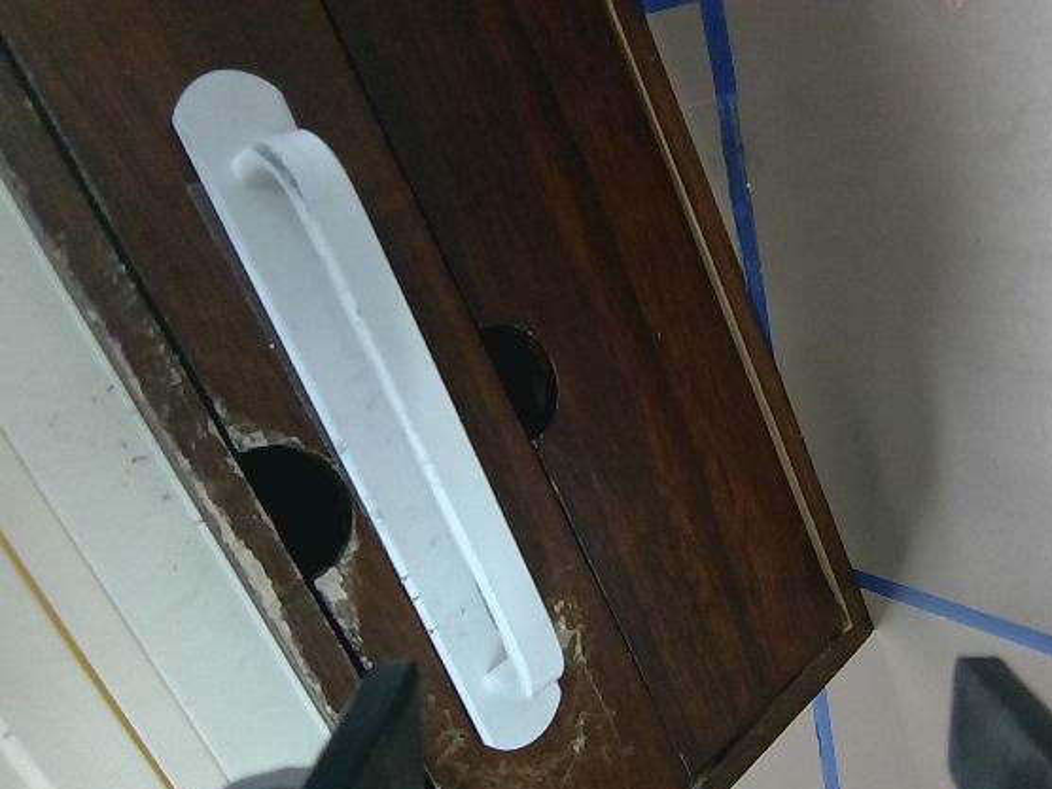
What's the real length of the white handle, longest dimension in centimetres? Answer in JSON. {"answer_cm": 20.3}
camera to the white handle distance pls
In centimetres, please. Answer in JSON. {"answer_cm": 23.5}
